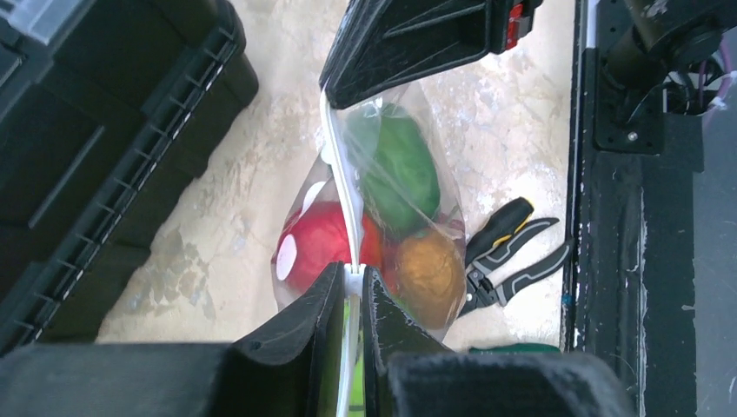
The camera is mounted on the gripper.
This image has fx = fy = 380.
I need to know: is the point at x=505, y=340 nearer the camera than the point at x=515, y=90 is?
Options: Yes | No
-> Yes
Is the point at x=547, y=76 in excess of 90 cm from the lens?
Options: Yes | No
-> No
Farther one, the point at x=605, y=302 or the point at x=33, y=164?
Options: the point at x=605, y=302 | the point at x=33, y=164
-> the point at x=605, y=302
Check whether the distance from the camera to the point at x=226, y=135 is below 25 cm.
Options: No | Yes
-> No
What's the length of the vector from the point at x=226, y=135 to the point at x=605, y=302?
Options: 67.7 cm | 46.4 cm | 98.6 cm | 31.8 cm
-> 46.4 cm
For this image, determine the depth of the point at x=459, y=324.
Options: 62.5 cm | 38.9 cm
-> 38.9 cm
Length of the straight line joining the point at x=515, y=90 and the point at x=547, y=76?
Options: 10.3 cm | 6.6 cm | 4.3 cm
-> 4.3 cm
